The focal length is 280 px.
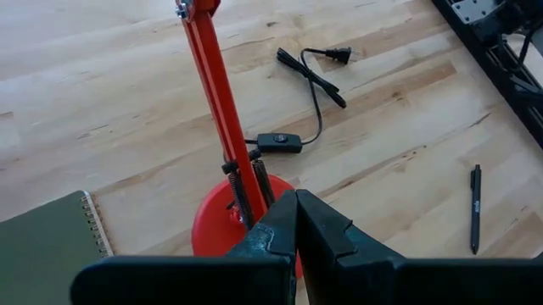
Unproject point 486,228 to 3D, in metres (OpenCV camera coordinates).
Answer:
(0.332, 0.115, 0.423)

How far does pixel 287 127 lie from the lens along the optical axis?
1.324ft

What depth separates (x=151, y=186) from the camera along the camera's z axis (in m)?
0.340

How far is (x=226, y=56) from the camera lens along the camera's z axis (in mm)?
421

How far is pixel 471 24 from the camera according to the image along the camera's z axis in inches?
21.14

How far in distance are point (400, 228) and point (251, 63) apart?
0.330 m

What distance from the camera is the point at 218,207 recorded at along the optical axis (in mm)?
294

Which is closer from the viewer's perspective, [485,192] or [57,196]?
[57,196]

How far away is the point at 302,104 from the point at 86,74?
0.993ft

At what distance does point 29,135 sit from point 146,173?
14.6 centimetres

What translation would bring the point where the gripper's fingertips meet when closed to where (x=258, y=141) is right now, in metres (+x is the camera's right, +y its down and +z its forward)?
(-0.030, -0.037, 0.261)

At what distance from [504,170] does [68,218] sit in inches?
25.66

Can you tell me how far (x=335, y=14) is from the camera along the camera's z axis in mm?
500

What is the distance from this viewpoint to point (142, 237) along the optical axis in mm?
320

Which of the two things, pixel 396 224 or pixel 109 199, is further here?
pixel 396 224

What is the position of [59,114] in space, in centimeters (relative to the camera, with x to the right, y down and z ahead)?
(-27.1, -5.1, 34.5)

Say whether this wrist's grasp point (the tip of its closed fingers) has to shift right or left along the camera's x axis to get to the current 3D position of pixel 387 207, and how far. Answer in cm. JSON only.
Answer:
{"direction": "right", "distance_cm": 15.5}

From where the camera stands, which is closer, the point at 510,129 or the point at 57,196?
the point at 57,196

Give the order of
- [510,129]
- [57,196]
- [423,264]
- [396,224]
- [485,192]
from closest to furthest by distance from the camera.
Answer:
[423,264]
[57,196]
[396,224]
[485,192]
[510,129]

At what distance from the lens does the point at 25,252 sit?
289 mm

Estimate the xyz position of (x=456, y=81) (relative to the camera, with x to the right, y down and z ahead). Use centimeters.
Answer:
(34.5, -13.8, 51.3)

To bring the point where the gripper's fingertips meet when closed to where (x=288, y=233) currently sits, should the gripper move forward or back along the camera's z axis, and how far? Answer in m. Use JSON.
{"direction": "back", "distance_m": 0.040}

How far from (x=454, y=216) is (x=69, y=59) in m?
0.599

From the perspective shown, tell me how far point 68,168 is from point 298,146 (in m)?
0.287

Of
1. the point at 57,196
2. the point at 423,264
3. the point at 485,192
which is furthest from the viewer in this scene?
the point at 485,192

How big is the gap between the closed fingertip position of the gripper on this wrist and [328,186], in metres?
0.288

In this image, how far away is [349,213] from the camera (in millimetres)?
381
